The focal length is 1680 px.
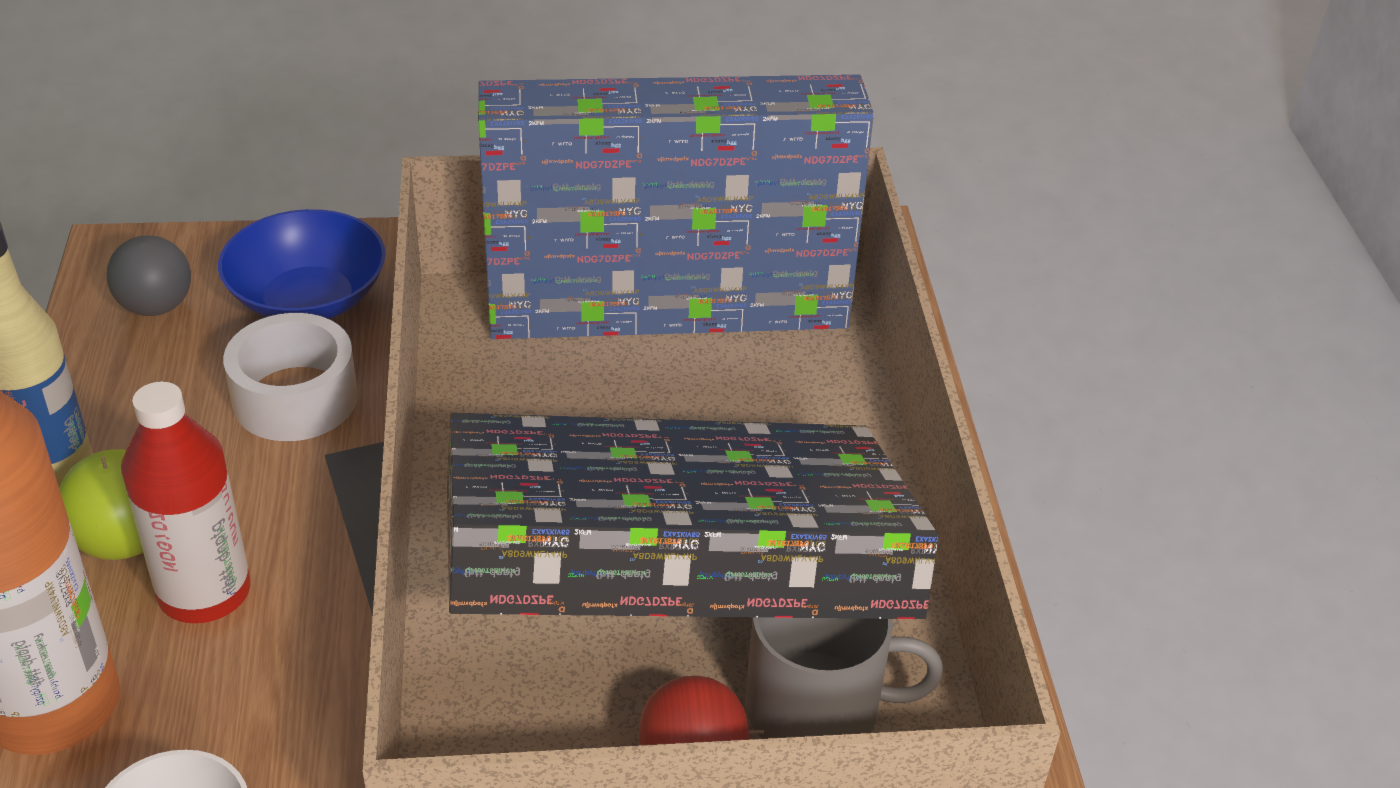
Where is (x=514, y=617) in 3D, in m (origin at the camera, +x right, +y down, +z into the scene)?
(-0.130, 0.156, 1.173)

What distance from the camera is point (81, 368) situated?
1.350 meters

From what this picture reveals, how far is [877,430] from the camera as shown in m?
1.328

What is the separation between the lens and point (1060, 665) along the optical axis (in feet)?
6.776

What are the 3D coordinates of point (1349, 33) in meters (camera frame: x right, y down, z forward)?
(1.064, -0.590, 2.747)

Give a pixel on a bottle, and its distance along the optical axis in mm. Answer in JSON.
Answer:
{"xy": [184, 510], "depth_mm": 1089}

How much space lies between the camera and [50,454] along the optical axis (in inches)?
47.56

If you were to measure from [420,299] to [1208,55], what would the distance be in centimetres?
217.4

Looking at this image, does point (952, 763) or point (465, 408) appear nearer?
point (952, 763)

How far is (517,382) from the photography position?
135.3cm

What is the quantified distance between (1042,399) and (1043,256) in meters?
0.343

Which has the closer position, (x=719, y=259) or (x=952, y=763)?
(x=952, y=763)

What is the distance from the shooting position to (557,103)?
1276 mm

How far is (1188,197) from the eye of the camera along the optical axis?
2.811 m

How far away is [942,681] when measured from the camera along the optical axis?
45.13 inches

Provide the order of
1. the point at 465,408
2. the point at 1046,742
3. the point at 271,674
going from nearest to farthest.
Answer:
the point at 1046,742 → the point at 271,674 → the point at 465,408

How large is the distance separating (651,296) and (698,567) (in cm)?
41.4

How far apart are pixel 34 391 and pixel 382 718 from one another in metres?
0.383
